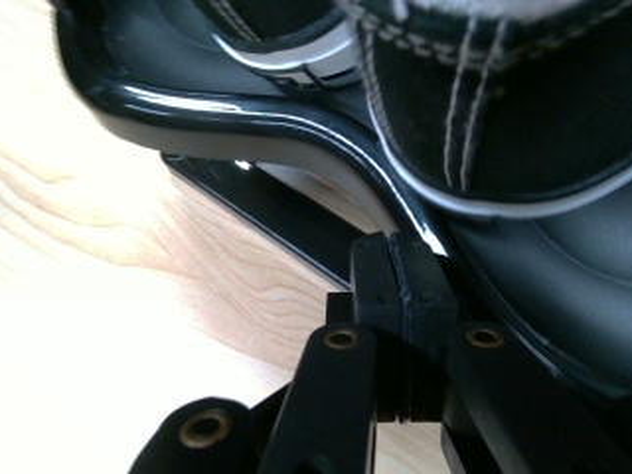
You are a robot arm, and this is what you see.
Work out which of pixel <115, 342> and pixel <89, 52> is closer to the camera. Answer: pixel <89, 52>
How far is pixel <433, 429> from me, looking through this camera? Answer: 19.4 cm
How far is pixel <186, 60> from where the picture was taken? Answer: 16.2 cm
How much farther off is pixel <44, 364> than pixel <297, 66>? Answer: 10.9 cm
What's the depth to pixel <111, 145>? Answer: 28.3 cm
